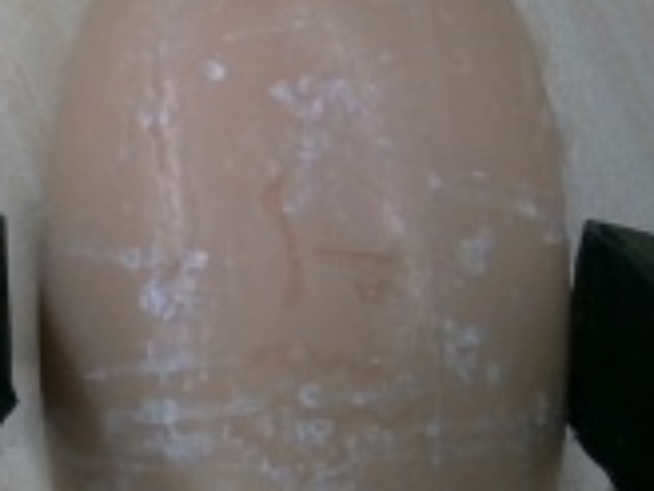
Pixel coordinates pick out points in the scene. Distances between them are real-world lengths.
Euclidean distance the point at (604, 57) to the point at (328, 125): 5 centimeters
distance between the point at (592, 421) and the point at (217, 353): 4 centimeters
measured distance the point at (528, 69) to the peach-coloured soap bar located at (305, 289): 3 centimeters
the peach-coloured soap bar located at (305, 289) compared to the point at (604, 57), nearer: The peach-coloured soap bar located at (305, 289)
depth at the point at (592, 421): 9 centimeters
